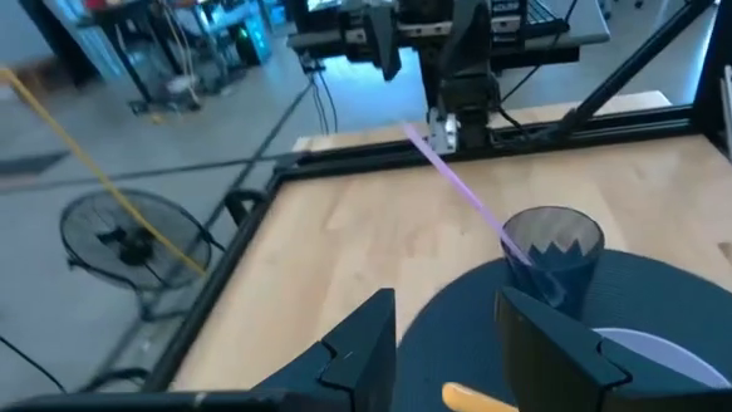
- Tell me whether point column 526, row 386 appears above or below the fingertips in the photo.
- In the photo, point column 526, row 386 is below the fingertips.
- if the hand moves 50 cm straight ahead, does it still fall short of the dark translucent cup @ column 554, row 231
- no
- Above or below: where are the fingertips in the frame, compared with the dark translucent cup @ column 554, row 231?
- The fingertips appear below the dark translucent cup @ column 554, row 231 in the frame.
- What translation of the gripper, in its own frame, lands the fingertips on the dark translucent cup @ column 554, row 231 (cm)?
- It's 13.7 cm to the right, 8.4 cm down and 28.2 cm forward.
